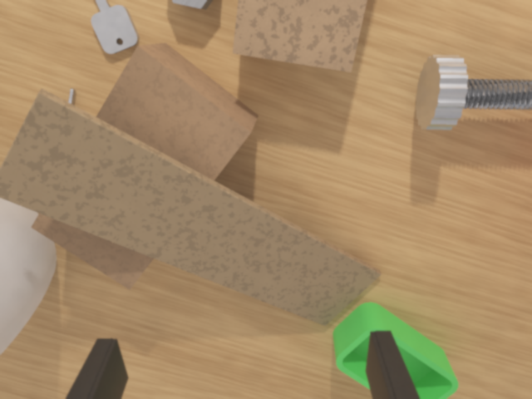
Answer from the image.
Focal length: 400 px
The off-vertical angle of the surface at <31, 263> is 6°.
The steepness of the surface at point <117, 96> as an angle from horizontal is 0°.
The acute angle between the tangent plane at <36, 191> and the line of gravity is 71°.
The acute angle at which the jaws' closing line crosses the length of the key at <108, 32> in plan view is 72°.
